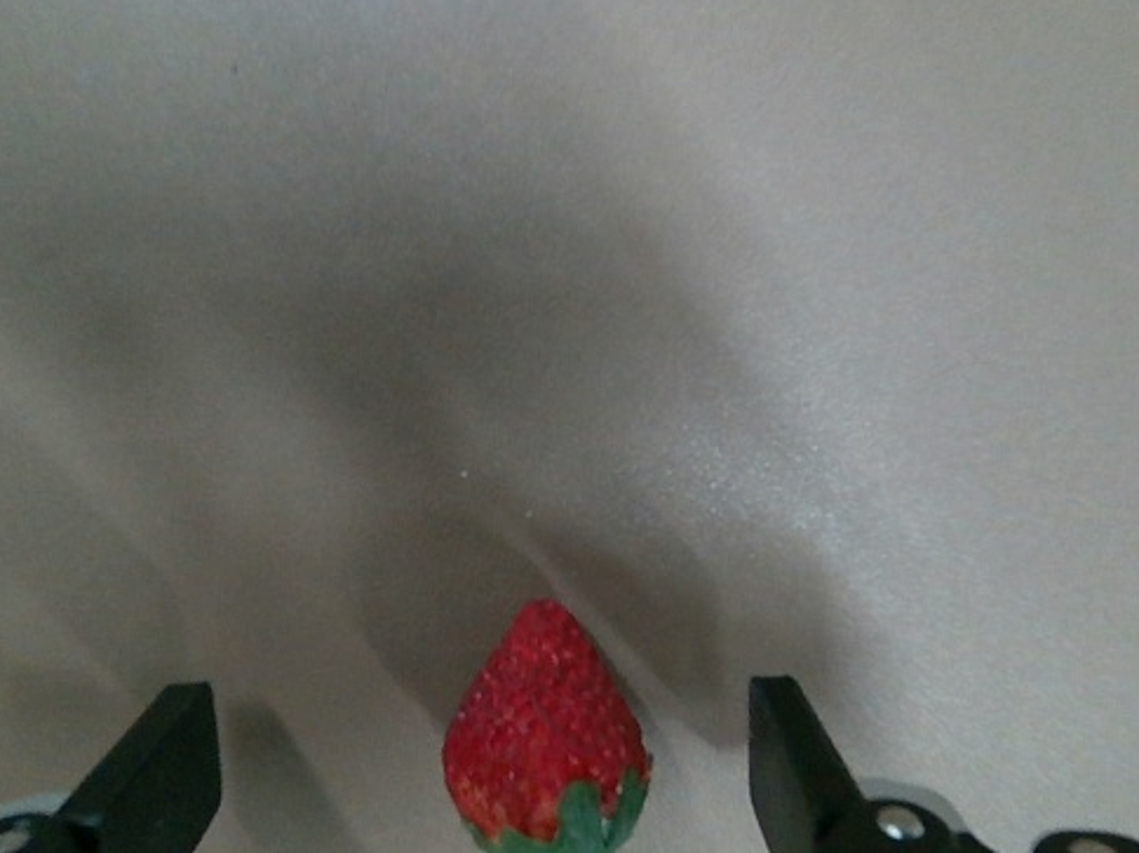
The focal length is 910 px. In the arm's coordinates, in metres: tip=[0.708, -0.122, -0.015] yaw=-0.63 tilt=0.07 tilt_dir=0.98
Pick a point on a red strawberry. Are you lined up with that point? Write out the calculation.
Red strawberry: pixel (548, 762)
Spot straight below the gripper: (486, 722)
Gap right in the image ≈ 0.011 m
Gap up in the image ≈ 0.007 m, ignoring height (the point only appears below the landing spot because of the viewpoint)
Image right, in the arm's axes = (cos(yaw), sin(yaw)) = (cos(-0.63), sin(-0.63)) = (0.808, -0.589)
Image up, in the arm's axes = (-sin(yaw), cos(yaw)) = (0.589, 0.808)
Move = gap right × image right + gap up × image up = 0.011 × (0.808, -0.589) + 0.007 × (0.589, 0.808) = (0.013, -0.001) m
New position = tip + move = (0.708, -0.122) + (0.013, -0.001) = (0.721, -0.123) m
Distance to move = √(0.013² + (-0.001)²) = 0.013 m
Lined up (within 0.02 m)? 0.013 < 0.02, so yes
